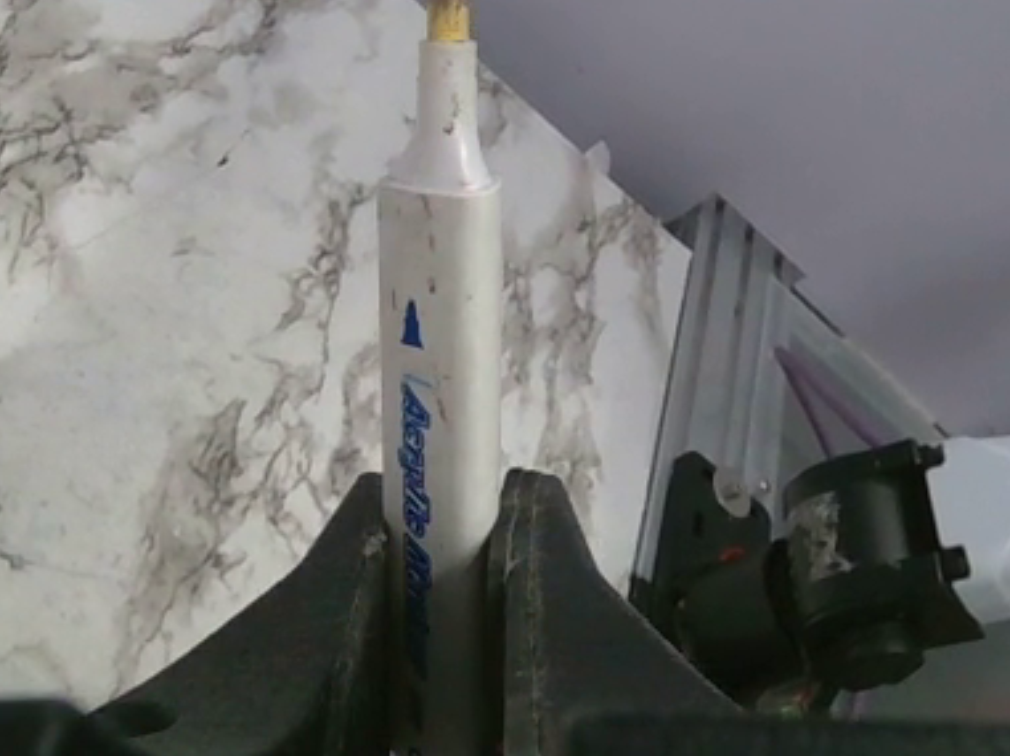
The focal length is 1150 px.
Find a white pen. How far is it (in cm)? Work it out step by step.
Pixel: (441, 194)
Opposite edges: (385, 454), (497, 454)
Size in the image = 497 − 385 = 112 px
Actual size ≈ 1.1 cm
Depth = focal length × actual size ÷ size in the image = 1150 × 1.1 ÷ 112 = 11.3 cm
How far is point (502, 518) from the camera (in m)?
0.122
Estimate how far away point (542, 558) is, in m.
0.110
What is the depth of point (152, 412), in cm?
41.7
